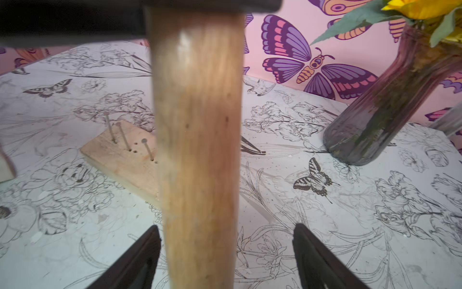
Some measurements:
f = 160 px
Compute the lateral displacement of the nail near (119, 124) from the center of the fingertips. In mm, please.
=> Relative to the jaws, the side-to-side position of the nail near (119, 124) is 191 mm left.
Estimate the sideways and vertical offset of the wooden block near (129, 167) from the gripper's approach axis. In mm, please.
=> To center the wooden block near (129, 167) on the tool axis, the gripper moves 144 mm left and 48 mm down.
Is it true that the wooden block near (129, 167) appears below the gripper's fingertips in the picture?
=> No.
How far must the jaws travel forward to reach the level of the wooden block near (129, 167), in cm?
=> The approach-axis offset between the TCP and the wooden block near (129, 167) is 13.2 cm.
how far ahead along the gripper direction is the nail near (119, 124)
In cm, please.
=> Measured along the approach axis, the fingertips are short of the nail near (119, 124) by 20.4 cm.
